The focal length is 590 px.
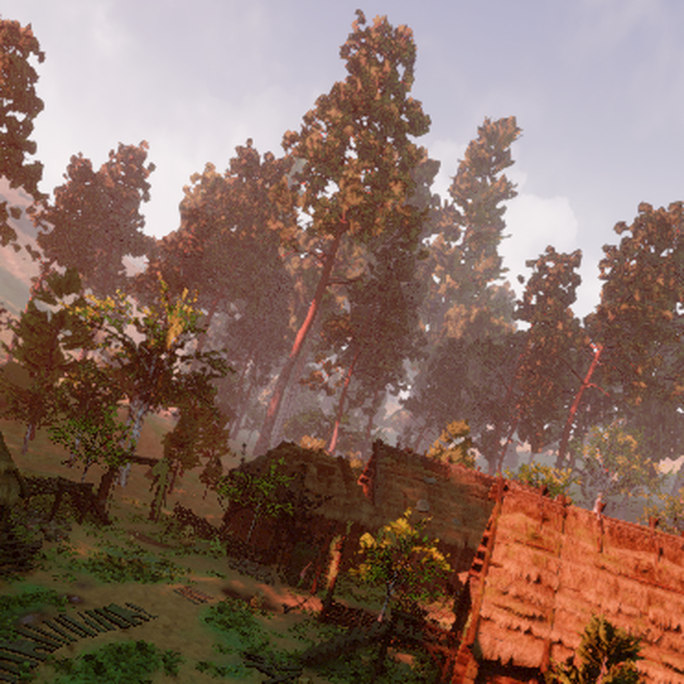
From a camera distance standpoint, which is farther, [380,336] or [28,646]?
[380,336]

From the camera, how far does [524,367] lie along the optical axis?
246 feet

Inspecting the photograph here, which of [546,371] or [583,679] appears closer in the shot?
[583,679]

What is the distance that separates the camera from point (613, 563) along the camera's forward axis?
19.0m

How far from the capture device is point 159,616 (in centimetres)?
1945

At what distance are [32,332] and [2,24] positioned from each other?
30.3m

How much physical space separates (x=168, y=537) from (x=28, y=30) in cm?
5121

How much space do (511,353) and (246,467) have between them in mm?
56454

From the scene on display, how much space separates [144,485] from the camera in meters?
42.4

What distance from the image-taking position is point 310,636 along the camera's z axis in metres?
22.0

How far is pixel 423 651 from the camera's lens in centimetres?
2396

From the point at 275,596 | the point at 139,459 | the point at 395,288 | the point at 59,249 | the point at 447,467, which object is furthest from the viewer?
the point at 395,288

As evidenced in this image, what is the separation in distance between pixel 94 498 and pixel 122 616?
990 cm

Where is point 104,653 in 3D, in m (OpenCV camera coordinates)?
(-7.03, 9.22, 15.89)

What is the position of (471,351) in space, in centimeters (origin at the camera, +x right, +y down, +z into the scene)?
(1680, 179, 8012)

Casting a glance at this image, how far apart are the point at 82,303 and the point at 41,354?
5584mm

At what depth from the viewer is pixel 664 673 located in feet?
52.8

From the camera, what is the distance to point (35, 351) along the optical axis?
45422 millimetres

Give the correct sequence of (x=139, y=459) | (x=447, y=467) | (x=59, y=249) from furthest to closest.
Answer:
1. (x=59, y=249)
2. (x=447, y=467)
3. (x=139, y=459)

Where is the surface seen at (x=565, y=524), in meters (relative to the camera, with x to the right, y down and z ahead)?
(7.64, 6.41, 20.32)

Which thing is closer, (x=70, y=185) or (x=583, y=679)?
(x=583, y=679)

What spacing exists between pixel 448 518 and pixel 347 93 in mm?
52421

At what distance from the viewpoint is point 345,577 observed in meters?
32.1
